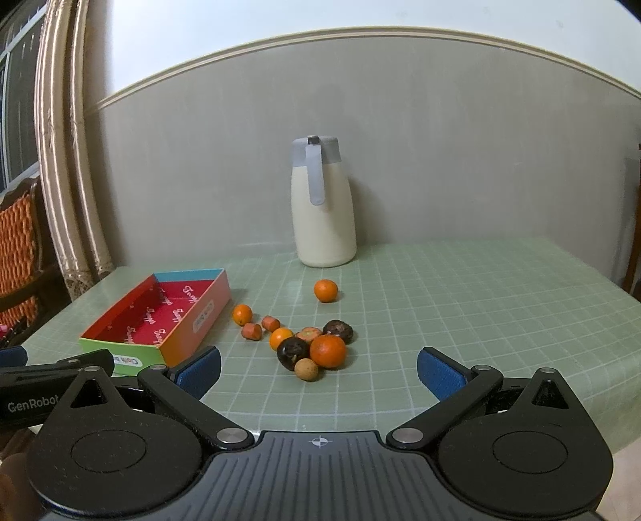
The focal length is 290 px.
> Which one is closer up, the spot at pixel x=305, y=361 or the spot at pixel x=381, y=275?
spot at pixel x=305, y=361
> Please tell me the depth of the spot at pixel x=406, y=152 as seen from the camera. In m, please. Just the number.
0.653
> I'm trying to tell which is farther from the camera, the spot at pixel x=366, y=142 or the spot at pixel x=532, y=327.
spot at pixel x=366, y=142
